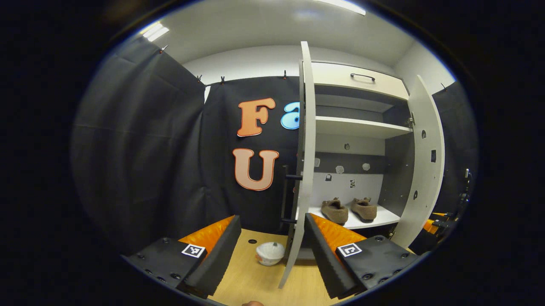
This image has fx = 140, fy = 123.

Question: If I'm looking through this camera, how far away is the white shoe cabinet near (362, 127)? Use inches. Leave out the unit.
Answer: 19.6

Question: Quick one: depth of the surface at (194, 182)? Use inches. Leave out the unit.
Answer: 32.7

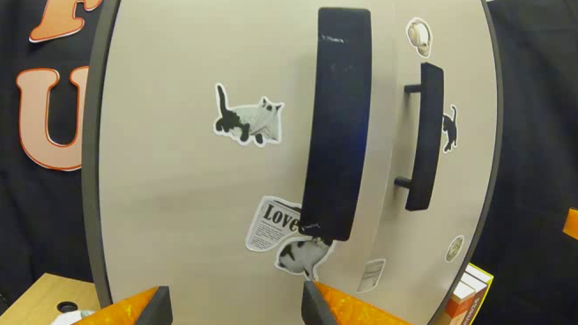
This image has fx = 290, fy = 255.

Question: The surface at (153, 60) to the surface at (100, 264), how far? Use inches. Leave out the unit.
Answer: 10.5

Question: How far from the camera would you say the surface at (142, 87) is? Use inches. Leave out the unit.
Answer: 8.9

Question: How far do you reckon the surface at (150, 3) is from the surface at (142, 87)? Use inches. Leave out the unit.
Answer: 4.0

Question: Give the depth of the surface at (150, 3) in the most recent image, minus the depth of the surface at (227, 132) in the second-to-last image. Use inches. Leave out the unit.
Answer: -30.3

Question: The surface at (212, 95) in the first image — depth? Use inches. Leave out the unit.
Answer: 40.0

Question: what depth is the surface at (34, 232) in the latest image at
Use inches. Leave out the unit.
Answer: 22.6

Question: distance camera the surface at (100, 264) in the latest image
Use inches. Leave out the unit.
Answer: 10.0

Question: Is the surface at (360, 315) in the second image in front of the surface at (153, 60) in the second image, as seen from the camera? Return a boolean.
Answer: True

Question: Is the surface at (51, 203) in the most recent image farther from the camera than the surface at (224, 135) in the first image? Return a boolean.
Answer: False

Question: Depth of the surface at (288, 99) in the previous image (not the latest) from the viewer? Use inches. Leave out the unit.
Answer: 36.3

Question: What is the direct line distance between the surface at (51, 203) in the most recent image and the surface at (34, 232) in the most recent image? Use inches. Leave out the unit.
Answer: 5.9

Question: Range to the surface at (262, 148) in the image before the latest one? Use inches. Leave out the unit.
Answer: 36.1

